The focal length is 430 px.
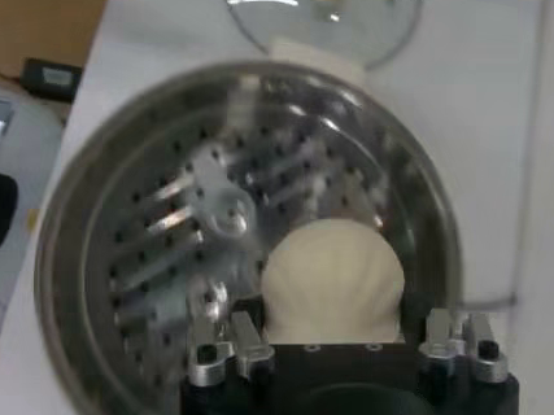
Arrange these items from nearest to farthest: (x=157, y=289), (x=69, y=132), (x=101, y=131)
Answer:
(x=101, y=131)
(x=157, y=289)
(x=69, y=132)

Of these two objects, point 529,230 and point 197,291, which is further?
point 529,230

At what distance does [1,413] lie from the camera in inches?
18.50

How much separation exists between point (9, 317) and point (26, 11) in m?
1.117

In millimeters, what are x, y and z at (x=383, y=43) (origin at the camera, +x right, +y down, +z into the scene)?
(146, -225, 574)

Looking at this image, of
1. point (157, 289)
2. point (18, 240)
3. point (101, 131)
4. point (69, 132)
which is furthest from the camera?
point (18, 240)

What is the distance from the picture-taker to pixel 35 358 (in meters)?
0.481

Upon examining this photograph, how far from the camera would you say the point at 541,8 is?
61.5cm

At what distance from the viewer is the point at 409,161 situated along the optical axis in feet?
1.107

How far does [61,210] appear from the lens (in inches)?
11.78

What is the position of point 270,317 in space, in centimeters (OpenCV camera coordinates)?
(-0.3, 5.6, 21.8)

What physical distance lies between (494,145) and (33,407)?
645 mm

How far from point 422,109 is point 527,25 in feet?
0.757

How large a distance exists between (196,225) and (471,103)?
1.417 feet

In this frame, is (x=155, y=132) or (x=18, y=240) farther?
(x=18, y=240)

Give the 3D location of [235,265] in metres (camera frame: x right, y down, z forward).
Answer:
(-0.035, 0.049, 0.369)

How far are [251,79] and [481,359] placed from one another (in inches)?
10.36

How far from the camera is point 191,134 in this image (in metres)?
0.376

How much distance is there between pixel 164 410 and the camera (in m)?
0.344

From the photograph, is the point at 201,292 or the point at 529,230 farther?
the point at 529,230

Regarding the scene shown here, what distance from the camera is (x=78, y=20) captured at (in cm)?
128.0

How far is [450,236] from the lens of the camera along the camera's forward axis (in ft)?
1.048

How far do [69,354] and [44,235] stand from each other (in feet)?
0.263
